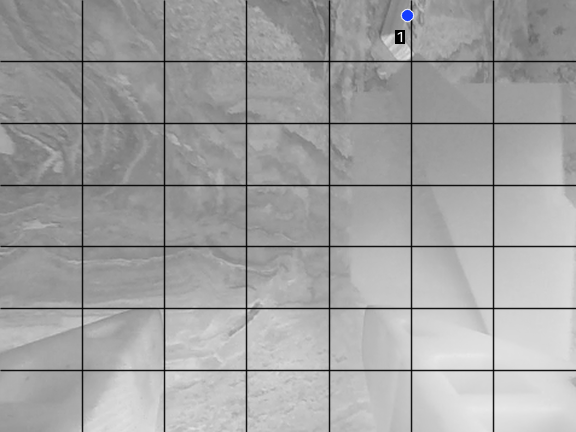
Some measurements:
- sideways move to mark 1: Right by 10 cm
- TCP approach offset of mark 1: 27 cm
